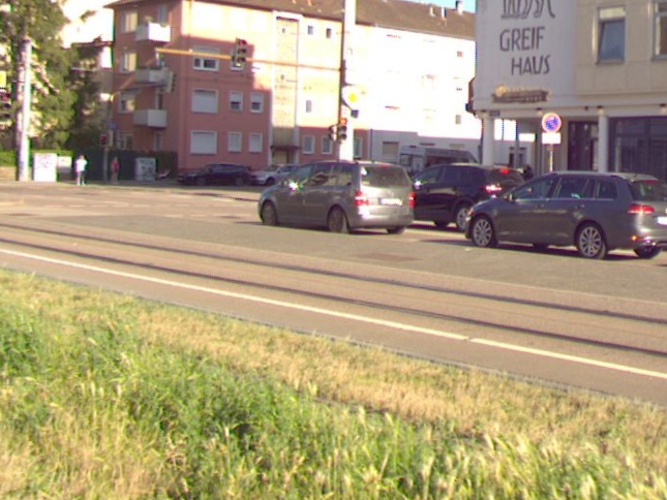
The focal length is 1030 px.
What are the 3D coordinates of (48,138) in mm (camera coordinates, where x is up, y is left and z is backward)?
(6791, 17080, -67332)

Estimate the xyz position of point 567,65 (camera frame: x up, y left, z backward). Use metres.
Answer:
(5.90, -7.74, -33.38)

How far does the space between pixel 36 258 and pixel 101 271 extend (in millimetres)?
1979

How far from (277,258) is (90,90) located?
54581 millimetres

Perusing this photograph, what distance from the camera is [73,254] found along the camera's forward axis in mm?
14765

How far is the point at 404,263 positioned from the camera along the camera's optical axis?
45.2 feet

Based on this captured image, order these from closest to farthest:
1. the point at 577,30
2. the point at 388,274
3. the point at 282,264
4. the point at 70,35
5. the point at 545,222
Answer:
the point at 388,274
the point at 282,264
the point at 545,222
the point at 577,30
the point at 70,35

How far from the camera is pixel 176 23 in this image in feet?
230

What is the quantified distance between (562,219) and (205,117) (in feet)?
183

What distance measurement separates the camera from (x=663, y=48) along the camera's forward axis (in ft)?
98.1

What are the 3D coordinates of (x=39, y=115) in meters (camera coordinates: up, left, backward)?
(8.86, 18.91, -72.35)

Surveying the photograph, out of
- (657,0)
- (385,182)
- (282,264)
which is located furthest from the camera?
(657,0)

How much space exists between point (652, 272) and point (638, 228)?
391 centimetres

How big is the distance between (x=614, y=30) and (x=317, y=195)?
14066 millimetres

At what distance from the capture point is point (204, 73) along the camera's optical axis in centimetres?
7092

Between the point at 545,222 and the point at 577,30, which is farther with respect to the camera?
the point at 577,30

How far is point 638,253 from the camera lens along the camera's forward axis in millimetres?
16361

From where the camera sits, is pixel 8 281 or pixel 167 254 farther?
pixel 167 254

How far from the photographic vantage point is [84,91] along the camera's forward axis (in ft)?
218

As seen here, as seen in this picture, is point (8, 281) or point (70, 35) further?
point (70, 35)

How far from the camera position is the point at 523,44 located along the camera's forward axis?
34970 mm

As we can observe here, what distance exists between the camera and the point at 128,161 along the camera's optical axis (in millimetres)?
68555

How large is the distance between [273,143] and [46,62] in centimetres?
1611
